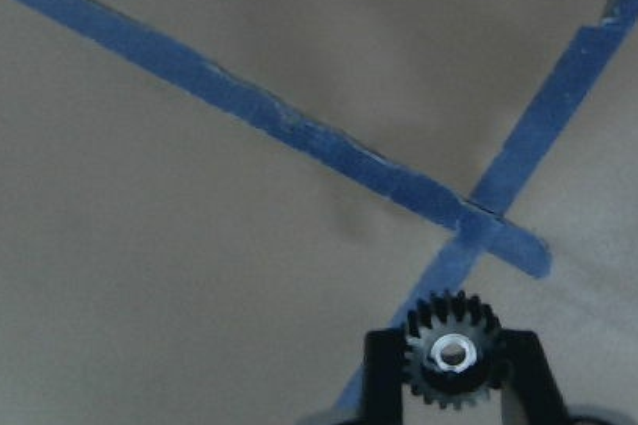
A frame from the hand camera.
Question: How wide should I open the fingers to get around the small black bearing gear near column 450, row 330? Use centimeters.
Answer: 1.8 centimeters

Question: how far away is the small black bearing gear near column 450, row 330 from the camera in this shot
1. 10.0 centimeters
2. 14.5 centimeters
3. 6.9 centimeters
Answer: 2

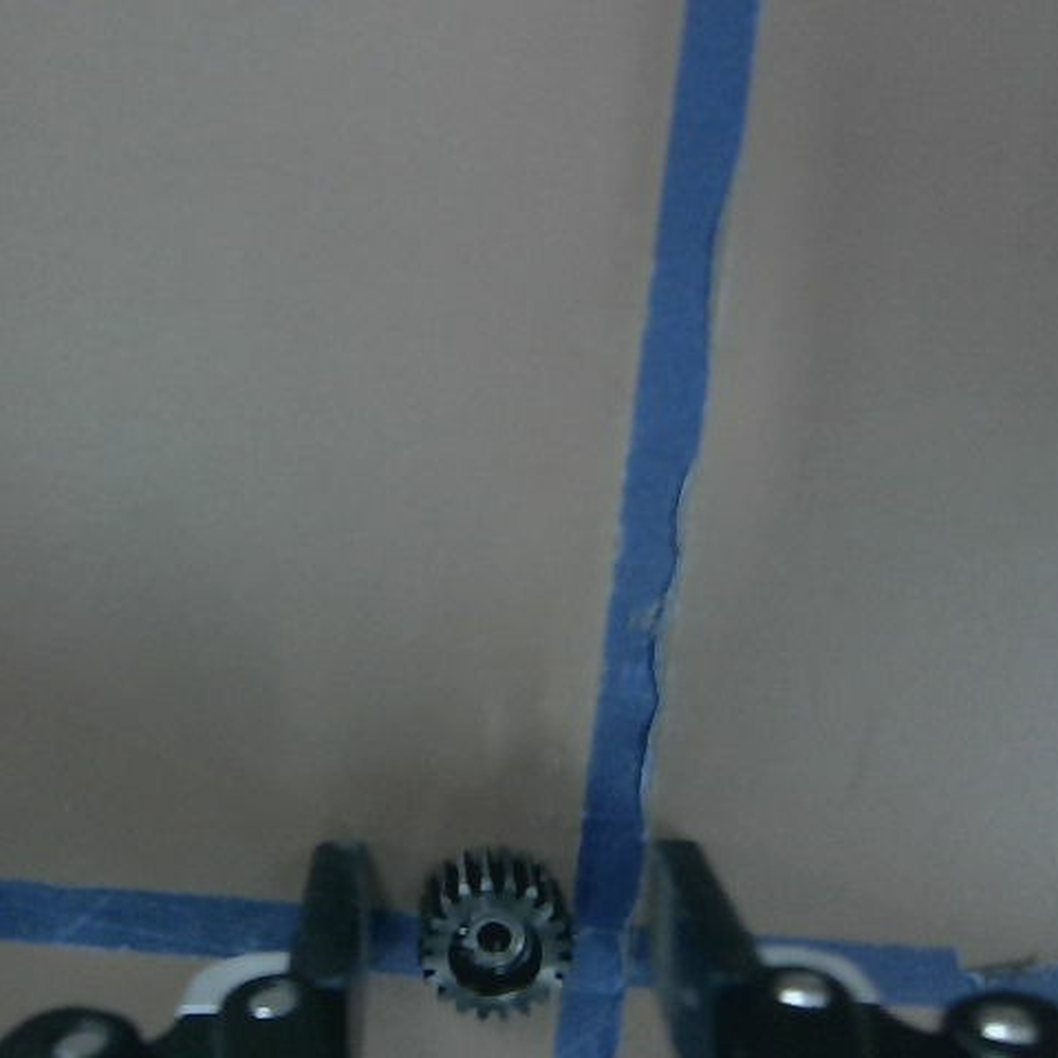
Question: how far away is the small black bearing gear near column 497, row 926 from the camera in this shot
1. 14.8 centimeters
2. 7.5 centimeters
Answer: 1

